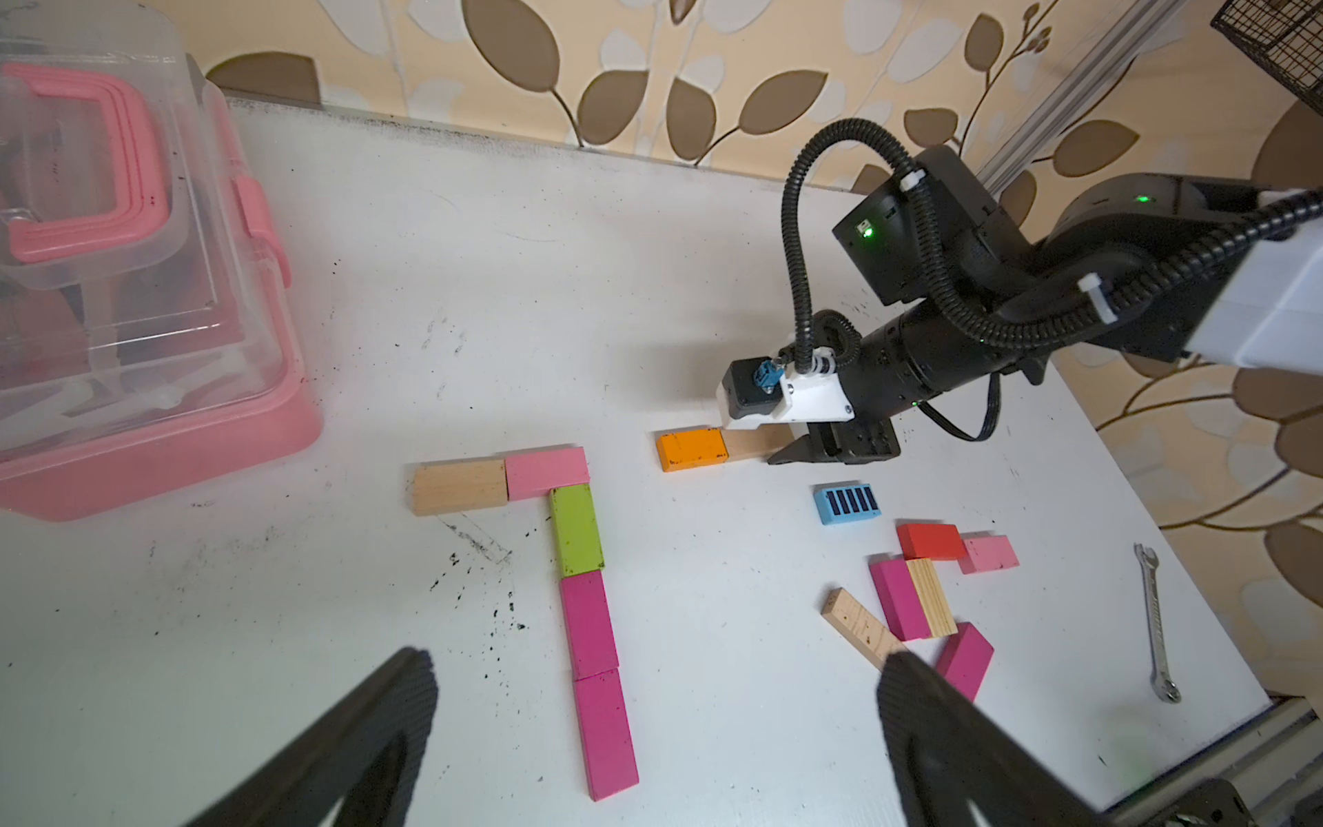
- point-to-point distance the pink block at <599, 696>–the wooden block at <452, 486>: 16.2 centimetres.
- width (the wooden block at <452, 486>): 3.3 centimetres.
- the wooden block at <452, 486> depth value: 31.9 centimetres.
